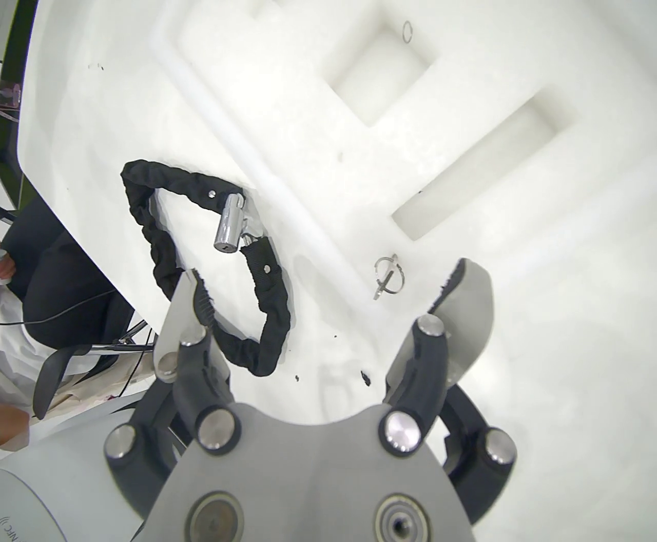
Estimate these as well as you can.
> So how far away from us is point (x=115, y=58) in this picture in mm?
about 249mm
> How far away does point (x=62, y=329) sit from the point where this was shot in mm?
about 514mm
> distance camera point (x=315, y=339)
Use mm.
about 237mm
